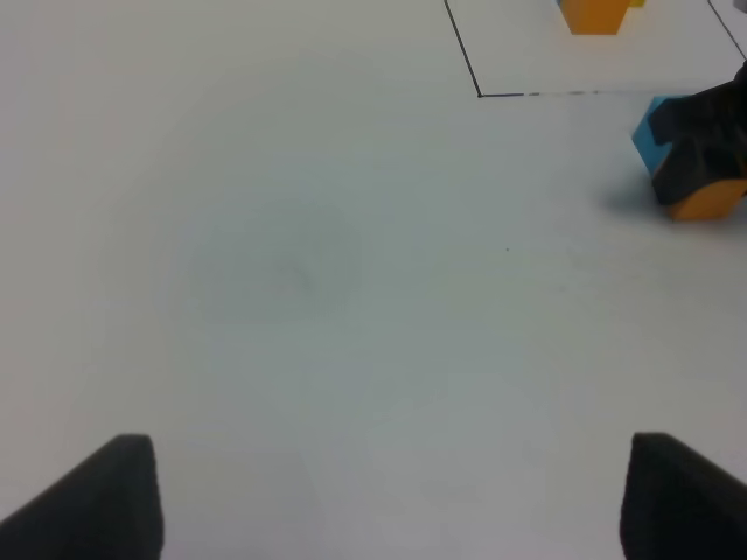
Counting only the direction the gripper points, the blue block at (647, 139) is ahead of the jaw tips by 0.394m.
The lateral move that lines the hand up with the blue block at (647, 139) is 0.185m right.
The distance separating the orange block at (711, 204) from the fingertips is 0.412m.
